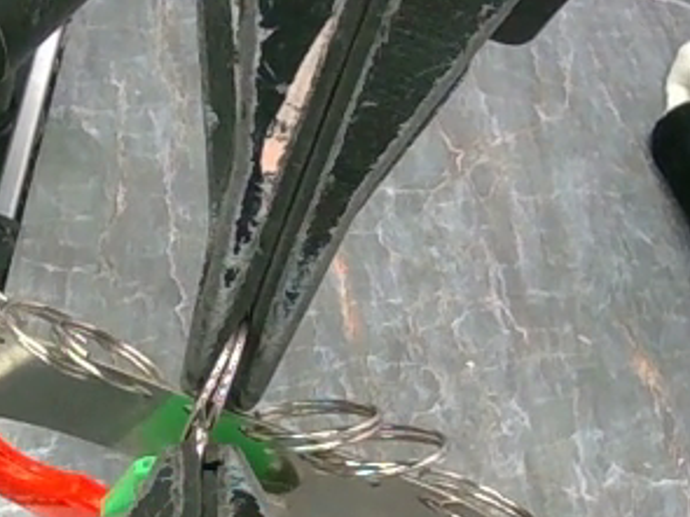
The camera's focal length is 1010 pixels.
Query: Which is closer to where the photo was taken from, the surface at (x=443, y=118) or the surface at (x=162, y=146)? Use a full sentence.
Result: The surface at (x=443, y=118) and the surface at (x=162, y=146) differ in depth, and the closer of them is the surface at (x=162, y=146).
Query: Estimate the camera's range to the surface at (x=127, y=398). Use a full sentence.
Result: The surface at (x=127, y=398) lies at roughly 168 mm from the camera.
Query: The surface at (x=47, y=391) is how far from the camera? Use a full sentence.
Result: The estimated depth of the surface at (x=47, y=391) from the camera is 173 mm.
Query: closer one? the surface at (x=508, y=366) / the surface at (x=609, y=92)
Use a full sentence.
Result: Between the surface at (x=609, y=92) and the surface at (x=508, y=366), the nearer to the camera turns out to be the surface at (x=508, y=366).
Query: What depth does the camera see the surface at (x=546, y=200) at? Use a full sentence.
Result: The depth of the surface at (x=546, y=200) is 582 mm.
